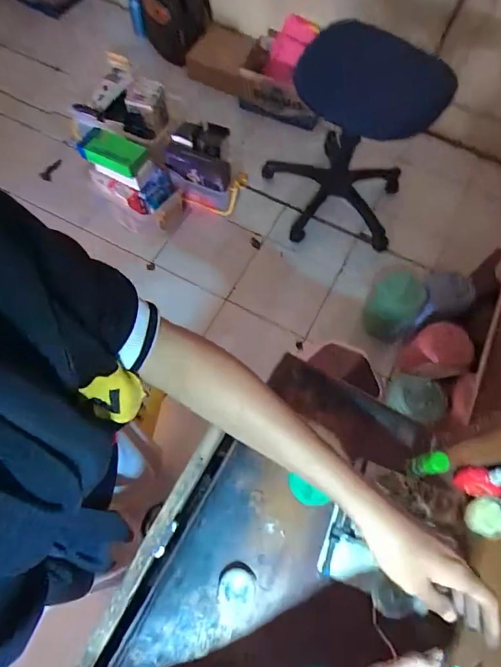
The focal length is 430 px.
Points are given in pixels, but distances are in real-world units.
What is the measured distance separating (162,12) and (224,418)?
1656 mm

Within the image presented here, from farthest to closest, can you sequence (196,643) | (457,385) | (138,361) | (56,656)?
(457,385), (56,656), (196,643), (138,361)

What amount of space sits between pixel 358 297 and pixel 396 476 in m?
1.048

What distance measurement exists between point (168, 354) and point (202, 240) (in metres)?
1.138

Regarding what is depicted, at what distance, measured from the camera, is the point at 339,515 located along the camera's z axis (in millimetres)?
465

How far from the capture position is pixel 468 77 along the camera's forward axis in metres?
1.315

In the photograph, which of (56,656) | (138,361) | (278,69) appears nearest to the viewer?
(138,361)

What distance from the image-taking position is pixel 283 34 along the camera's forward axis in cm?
157.0

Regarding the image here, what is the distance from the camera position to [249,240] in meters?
1.490

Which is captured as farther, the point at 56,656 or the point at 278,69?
the point at 278,69

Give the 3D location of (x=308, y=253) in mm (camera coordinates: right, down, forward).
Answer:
(201, -281, 1499)

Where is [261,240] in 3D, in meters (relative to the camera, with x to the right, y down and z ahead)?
(0.040, -0.326, 1.496)

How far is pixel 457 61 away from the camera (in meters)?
1.289

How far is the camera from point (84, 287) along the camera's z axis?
0.293 metres

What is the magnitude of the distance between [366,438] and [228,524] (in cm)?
18.7

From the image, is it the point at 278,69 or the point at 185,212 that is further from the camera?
the point at 278,69

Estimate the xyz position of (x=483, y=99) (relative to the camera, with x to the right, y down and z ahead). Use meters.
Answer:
(0.742, -0.747, 1.365)

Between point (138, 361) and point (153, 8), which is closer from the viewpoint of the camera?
point (138, 361)

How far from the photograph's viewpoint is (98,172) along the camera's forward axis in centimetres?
131.5

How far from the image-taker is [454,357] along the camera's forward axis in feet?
3.800

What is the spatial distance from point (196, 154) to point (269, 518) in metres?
1.156

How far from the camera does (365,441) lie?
508mm

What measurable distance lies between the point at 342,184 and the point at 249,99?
1.585ft
